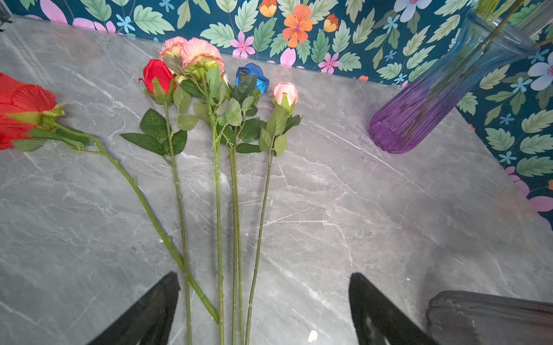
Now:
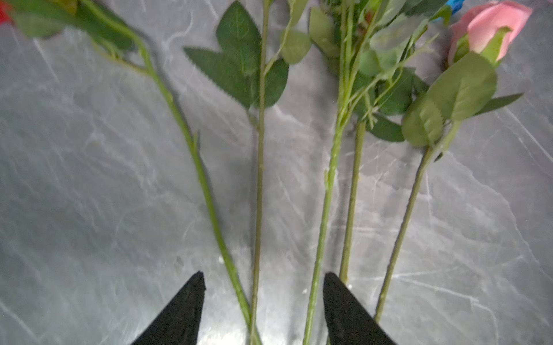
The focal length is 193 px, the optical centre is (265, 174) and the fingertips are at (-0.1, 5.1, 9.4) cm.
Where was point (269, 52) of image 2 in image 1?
[174, 128]
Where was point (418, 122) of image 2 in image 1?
[263, 141]
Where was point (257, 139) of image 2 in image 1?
[172, 171]
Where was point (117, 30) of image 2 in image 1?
[79, 136]
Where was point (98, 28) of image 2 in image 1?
[67, 137]
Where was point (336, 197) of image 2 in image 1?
[228, 189]
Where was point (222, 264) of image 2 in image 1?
[162, 243]
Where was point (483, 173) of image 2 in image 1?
[311, 157]
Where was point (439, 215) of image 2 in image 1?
[292, 183]
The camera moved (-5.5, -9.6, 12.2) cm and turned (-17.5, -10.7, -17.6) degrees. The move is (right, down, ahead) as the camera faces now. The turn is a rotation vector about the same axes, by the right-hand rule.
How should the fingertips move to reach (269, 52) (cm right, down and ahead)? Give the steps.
In image 1: (174, 128)
Lens distortion: small, but non-square pixels can throw off triangulation
Depth ≈ 18.0 cm
Right of the camera ≈ 0.4 cm
Down from the camera ≈ -10.7 cm
Offset = (right, down, depth) - fingertips = (0.4, -10.7, 18.0) - (-0.1, 5.1, 9.4) = (0.5, -15.8, 8.6) cm
Between the fingers? no
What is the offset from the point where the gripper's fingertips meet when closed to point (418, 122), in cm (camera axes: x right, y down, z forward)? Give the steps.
In image 1: (263, 141)
Lens distortion: small
Without the rotation = (263, 141) rotated by (17.5, 10.7, 17.6) degrees = (322, 81)
Parallax in x = 322 - 418 = -96 px
Pixels from centre = 322 - 265 = 57 px
Depth = (focal length * move right - pixels from centre * move ahead) / parallax = (193 * (-5.5) - 57 * 12.2) / (-96) = (-1061.5 - 695.4) / (-96) = -1756.9 / (-96) = 18.3 cm
Right of the camera ≈ 14.5 cm
Down from the camera ≈ -4.6 cm
Offset = (right, down, depth) - fingertips = (14.5, -4.6, 18.3) - (-0.1, 5.1, 9.4) = (14.6, -9.7, 8.9) cm
Between the fingers? no
